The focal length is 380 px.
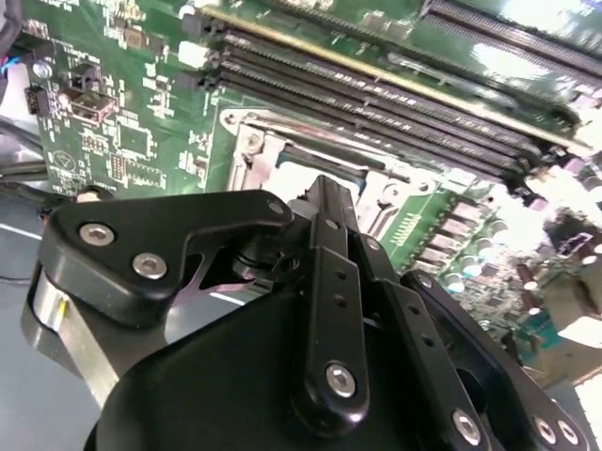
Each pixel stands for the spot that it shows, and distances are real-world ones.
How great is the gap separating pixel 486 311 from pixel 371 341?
0.168 meters

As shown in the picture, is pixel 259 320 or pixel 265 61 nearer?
pixel 259 320

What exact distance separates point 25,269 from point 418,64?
0.235m

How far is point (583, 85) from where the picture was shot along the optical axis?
0.437 feet

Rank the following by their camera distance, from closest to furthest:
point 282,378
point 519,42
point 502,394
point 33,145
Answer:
1. point 282,378
2. point 502,394
3. point 519,42
4. point 33,145

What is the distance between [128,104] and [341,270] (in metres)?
0.137

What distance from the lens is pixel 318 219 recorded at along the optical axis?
0.119 metres

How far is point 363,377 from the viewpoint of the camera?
6.5cm

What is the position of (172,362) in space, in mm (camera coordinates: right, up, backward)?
(-20, -22, -60)

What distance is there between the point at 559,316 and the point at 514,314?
0.034 meters

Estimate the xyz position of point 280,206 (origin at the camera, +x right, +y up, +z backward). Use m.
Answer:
(-0.006, 0.005, -0.115)

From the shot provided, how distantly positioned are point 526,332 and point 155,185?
23.4 centimetres

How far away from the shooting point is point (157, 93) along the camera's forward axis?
0.546ft

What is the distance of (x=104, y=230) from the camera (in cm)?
7.4

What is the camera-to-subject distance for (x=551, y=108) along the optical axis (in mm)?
140

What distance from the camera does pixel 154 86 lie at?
164mm

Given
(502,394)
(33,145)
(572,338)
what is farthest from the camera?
(33,145)

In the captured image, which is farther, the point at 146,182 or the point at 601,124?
the point at 146,182

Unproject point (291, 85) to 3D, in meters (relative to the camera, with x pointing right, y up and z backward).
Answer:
(-0.003, 0.057, -0.152)

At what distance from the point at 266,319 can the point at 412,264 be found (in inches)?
5.52

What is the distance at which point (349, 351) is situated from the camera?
69mm

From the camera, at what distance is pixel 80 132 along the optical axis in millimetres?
187

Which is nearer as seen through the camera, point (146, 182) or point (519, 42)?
point (519, 42)
